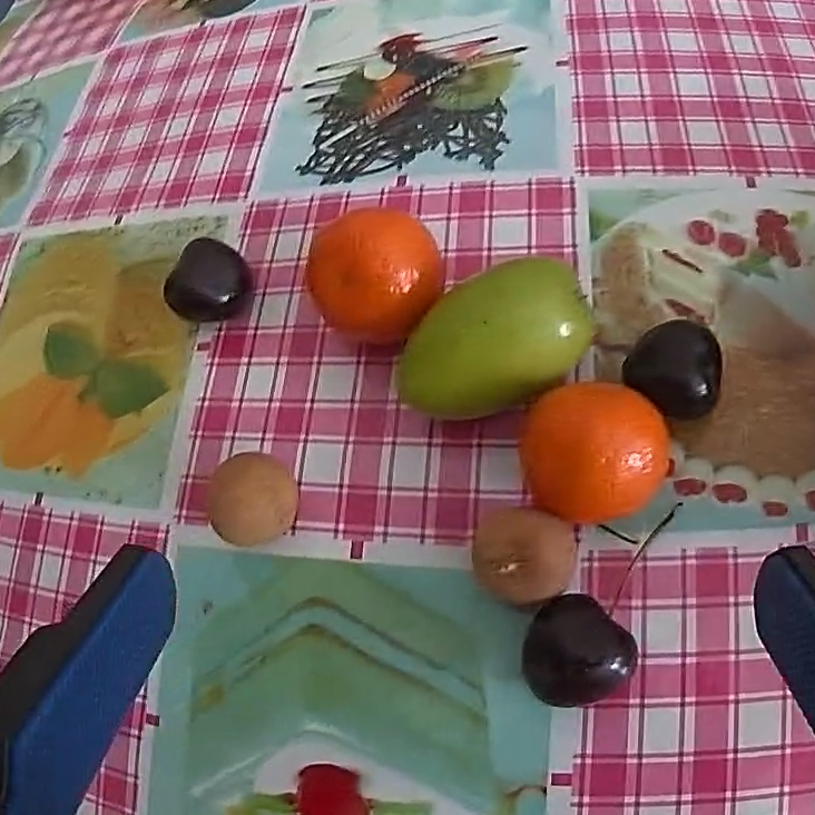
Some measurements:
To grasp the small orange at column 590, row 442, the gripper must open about 3.6 centimetres.
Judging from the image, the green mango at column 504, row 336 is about 5.5 centimetres long.
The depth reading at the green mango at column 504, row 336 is 17.3 centimetres.
